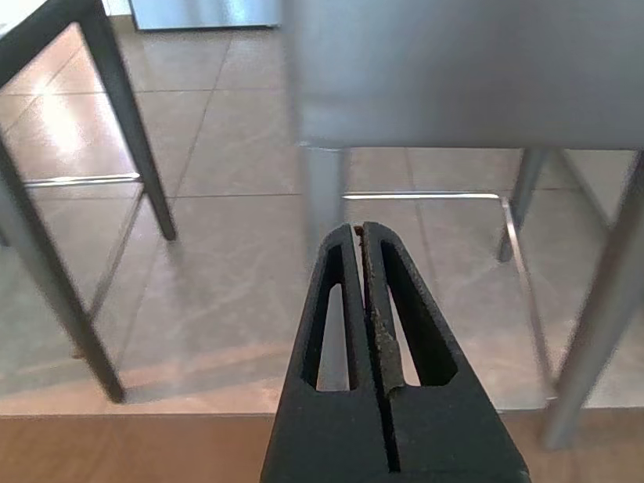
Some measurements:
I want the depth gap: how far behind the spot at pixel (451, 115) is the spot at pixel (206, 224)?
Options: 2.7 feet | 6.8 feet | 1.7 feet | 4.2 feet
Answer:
2.7 feet
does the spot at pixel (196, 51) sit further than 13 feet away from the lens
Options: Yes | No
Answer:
No
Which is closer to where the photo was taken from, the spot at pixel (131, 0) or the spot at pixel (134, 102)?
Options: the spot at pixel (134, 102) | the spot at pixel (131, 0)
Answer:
the spot at pixel (134, 102)
